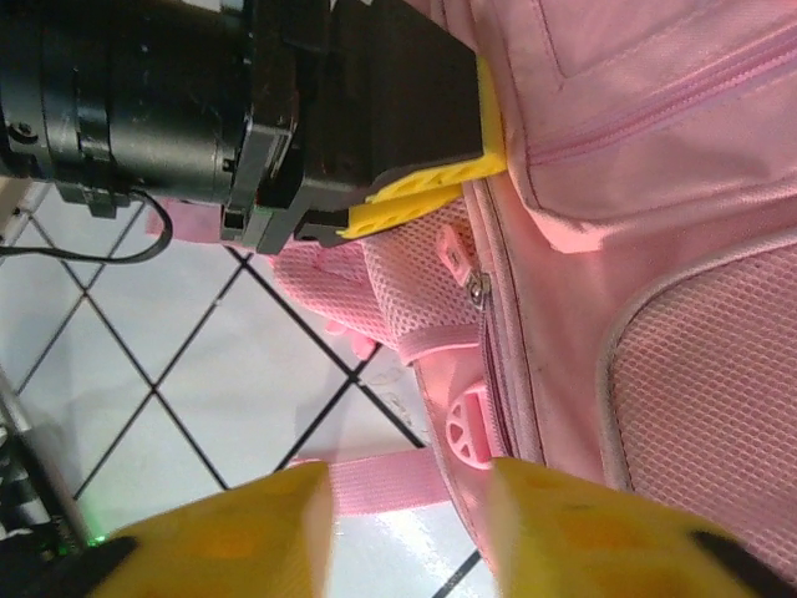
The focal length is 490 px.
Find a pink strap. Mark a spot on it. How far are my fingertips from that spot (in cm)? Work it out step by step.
Where the fingertips would meet: at (409, 485), depth ~ 9.3 cm
Pink strap: at (377, 485), depth ~ 23.4 cm
Forward = object depth - fingertip depth = 23.4 - 9.3 = 14.1 cm
Right of the fingertips ~ -1.2 cm
Down from the fingertips ~ 5.2 cm
Distance = sqrt(forward**2 + right**2 + down**2) = sqrt(14.1**2 + (-1.2)**2 + 5.2**2) = 15.1 cm
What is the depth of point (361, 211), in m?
0.172
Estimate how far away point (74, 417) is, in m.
0.331
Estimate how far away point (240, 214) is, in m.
0.152
